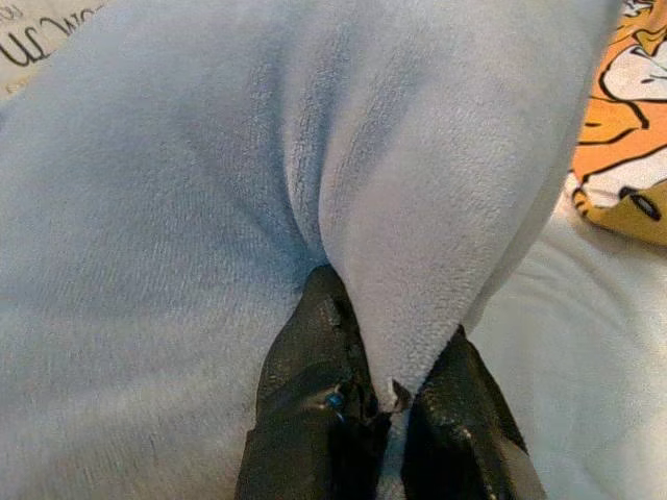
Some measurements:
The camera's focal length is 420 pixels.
Distance of point (512, 90) from the lens? Answer in centimeters. Digits only.
Answer: 7.4
Give the depth of point (281, 78) relative to the camera. Answer in centimeters. Digits only.
Answer: 10.1
Please report the distance between the lens and point (417, 84). Answer in centimeters. Digits only.
Answer: 8.0
Out of point (460, 327) and point (206, 163), which one is the farther away?
Answer: point (206, 163)
Tell me how far into the scene point (200, 354) sits, measured from the camera. Answer in centimeters. Digits only.
Answer: 8.6
